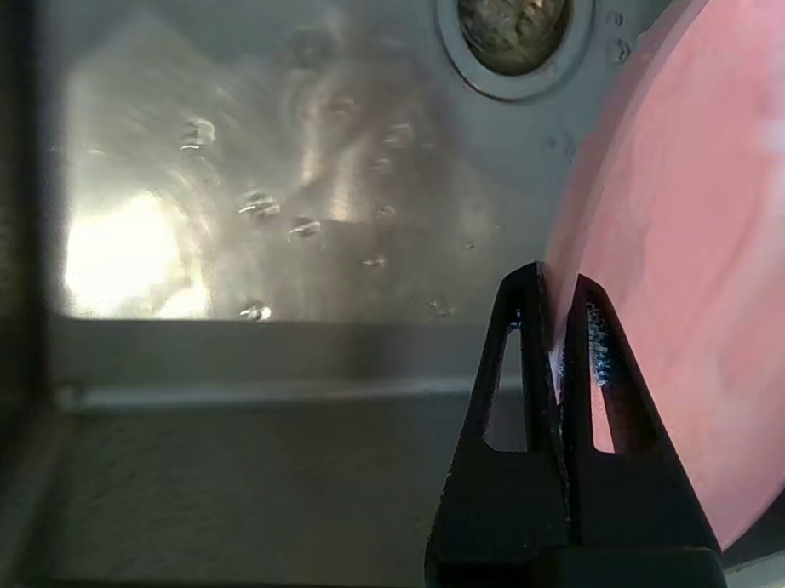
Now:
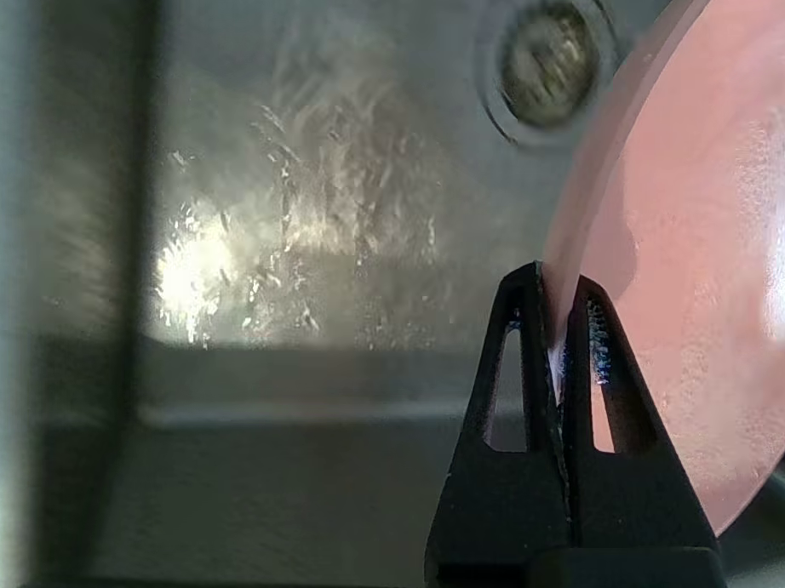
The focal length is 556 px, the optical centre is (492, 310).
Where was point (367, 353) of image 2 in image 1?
[322, 331]
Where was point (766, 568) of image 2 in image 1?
[763, 561]
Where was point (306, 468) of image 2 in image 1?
[249, 459]
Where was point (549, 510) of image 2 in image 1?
on the gripper
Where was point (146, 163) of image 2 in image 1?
[44, 114]
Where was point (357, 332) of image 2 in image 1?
[309, 307]
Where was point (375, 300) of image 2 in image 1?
[329, 272]
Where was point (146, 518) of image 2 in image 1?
[49, 521]
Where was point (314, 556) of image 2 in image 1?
[246, 559]
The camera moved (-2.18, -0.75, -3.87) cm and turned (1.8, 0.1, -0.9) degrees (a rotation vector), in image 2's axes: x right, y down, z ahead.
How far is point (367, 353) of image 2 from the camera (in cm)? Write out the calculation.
In image 1: (322, 331)
Lens distortion: small
With the camera's turn undone = (322, 331) rotated by (-1.8, -0.1, 0.9) degrees = (320, 346)
Disparity in x = 320 - 367 = -47 px
Pixels from centre = 320 - 492 = -172 px
Depth = (focal length · move right - pixels from centre · move ahead) / disparity = (556 · (-2.18) - (-172) · (-3.87)) / (-47) = (-1212.08 - 665.64) / (-47) = -1877.72 / (-47) = 40.0 cm
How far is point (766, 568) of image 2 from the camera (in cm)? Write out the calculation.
In image 1: (763, 561)
Lens distortion: small
With the camera's turn undone = (763, 561) rotated by (-1.8, -0.1, 0.9) degrees = (762, 586)
Disparity in y = 586 - 568 = 18 px
Pixels from centre = 586 - 310 = 276 px
Depth = (focal length · move down - pixels from centre · move ahead) / disparity = (556 · (-0.75) - 276 · (-3.87)) / 18 = (-417 - (-1068.12)) / 18 = 651.12 / 18 = 36.2 cm
